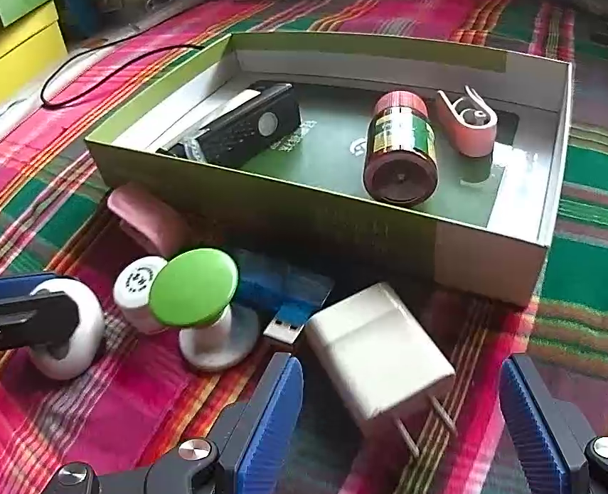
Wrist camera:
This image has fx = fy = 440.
- How far back from the lens is the green open box near <471, 245> in cm?
= 13.6
- Order the white charger plug near <379, 355> and the surface at <508, 181> by distance to the camera: which is closest?
= white charger plug near <379, 355>
- The surface at <346, 369> is how far from the camera in cm?
= 12.5
- Report the depth value at the blue USB stick near <279, 291>. In cm, please.
= 15.6
- What's the depth of the surface at <314, 35> in this frame in cm?
= 27.1
- Work out how far the red jar near <400, 146> is from the camera's viewpoint. In cm, please.
= 17.1
- Roughly how much farther back than the surface at <344, 416> is the surface at <375, 251> in cm?
= 2.8
- Distance of the white round cap near <139, 283> from the lens in cm?
= 16.7
